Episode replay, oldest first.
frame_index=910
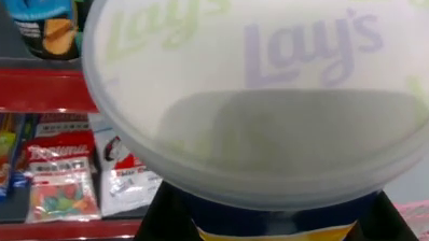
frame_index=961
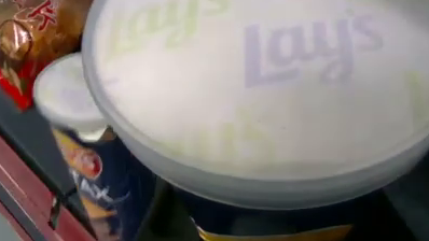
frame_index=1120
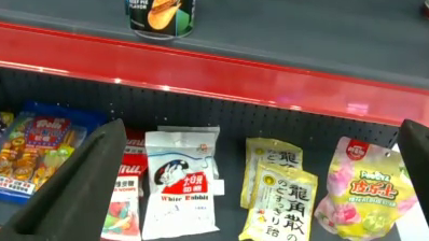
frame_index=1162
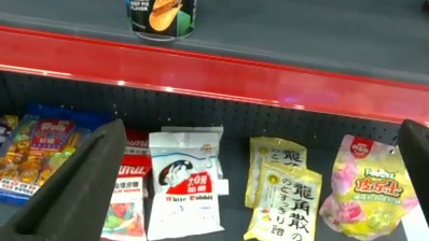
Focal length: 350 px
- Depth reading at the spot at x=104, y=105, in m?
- 0.805 metres
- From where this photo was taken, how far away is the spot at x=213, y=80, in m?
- 0.350 metres
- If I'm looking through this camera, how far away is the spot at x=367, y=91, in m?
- 0.352 metres
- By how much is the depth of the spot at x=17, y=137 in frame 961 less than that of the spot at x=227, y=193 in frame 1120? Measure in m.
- 0.262 metres
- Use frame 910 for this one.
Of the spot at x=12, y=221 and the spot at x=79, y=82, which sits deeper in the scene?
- the spot at x=12, y=221
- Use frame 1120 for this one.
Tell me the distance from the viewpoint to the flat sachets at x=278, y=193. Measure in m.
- 0.709 metres
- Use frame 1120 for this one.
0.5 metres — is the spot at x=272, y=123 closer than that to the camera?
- no
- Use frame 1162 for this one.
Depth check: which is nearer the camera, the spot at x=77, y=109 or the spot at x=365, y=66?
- the spot at x=365, y=66
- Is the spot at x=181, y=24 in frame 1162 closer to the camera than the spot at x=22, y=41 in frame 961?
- yes
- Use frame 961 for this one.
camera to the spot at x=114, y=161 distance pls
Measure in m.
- 0.231 metres
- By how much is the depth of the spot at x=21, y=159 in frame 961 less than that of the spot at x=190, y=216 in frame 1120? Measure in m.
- 0.220 metres
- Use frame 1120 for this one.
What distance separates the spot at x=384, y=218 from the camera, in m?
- 0.639 metres
